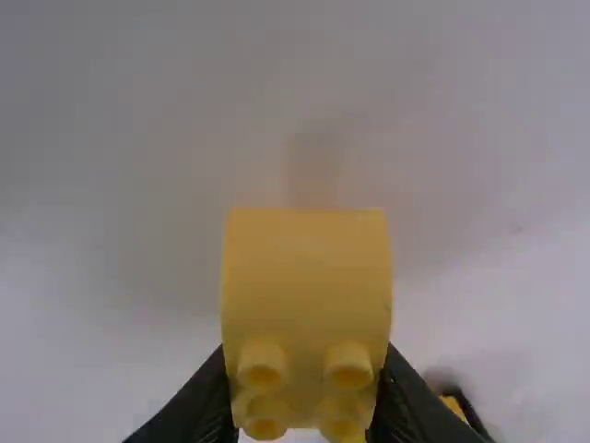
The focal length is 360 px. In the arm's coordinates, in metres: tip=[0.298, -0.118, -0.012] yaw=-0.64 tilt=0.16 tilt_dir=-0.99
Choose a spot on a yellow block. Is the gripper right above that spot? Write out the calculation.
Yellow block: at (306, 285)
Spot straight below the gripper: (304, 355)
Error right in the image ≈ -0.002 m
Error up in the image ≈ 0.035 m
Image right, in the arm's axes = (cos(yaw), sin(yaw)) = (cos(-0.64), sin(-0.64)) = (0.802, -0.597)
Image up, in the arm's axes = (-sin(yaw), cos(yaw)) = (0.597, 0.802)
Move = error right × image right + error up × image up = -0.002 × (0.802, -0.597) + 0.035 × (0.597, 0.802) = (0.019, 0.029) m
Goal = tip + move = (0.298, -0.118) + (0.019, 0.029) = (0.317, -0.089) m
Length of the move = √(0.019² + 0.029²) = 0.035 m
Lined up (within 0.02 m)? 0.035 ≥ 0.02, so no
